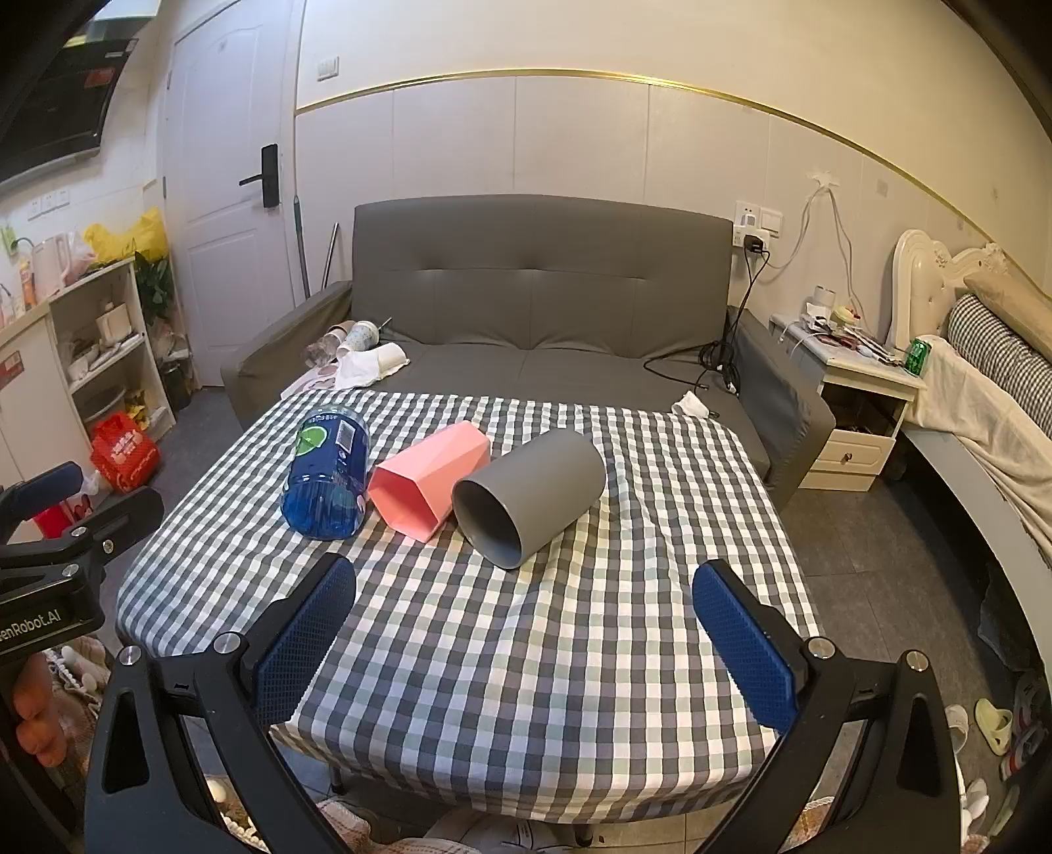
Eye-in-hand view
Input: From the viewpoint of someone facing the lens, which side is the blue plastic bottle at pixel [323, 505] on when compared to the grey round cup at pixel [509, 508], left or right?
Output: Right.
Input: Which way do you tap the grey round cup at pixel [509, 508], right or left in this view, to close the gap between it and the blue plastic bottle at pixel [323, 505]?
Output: Left.
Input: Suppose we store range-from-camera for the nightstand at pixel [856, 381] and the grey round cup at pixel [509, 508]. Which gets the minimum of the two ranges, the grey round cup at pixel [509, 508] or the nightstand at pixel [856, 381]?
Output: The grey round cup.
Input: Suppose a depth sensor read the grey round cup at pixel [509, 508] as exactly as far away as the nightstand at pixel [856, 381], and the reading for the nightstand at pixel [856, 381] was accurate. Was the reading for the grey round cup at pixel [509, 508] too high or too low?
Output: Too high.
